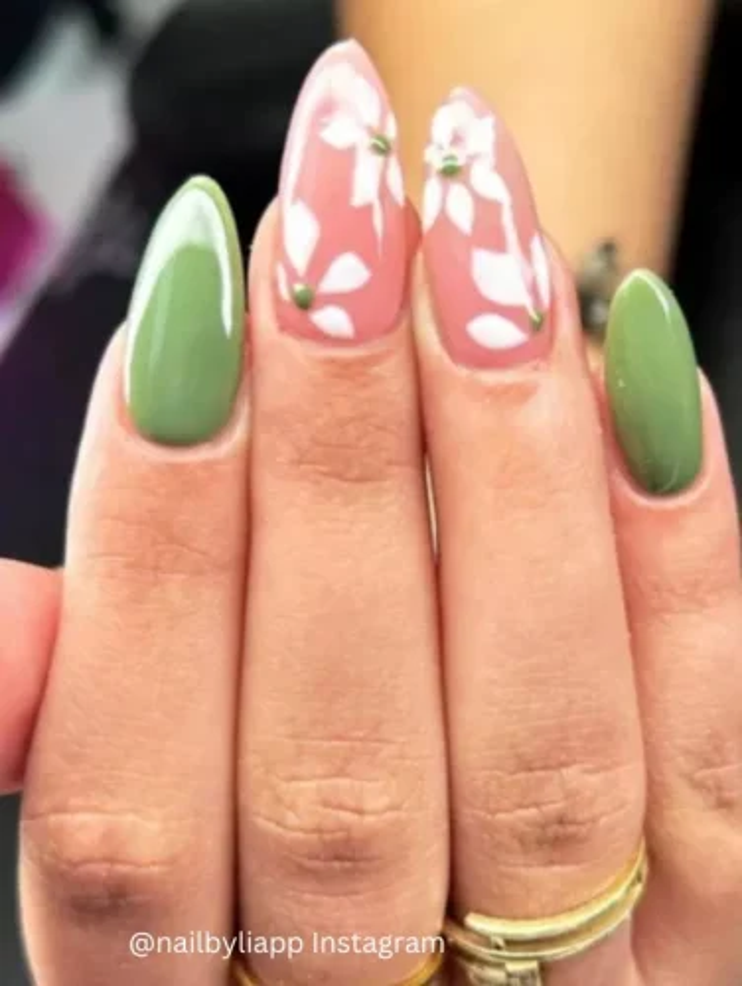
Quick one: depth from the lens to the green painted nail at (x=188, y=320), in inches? 7.5 in
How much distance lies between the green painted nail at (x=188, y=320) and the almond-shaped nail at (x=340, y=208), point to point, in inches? 0.7 in
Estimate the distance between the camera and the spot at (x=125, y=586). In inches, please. 7.8 in
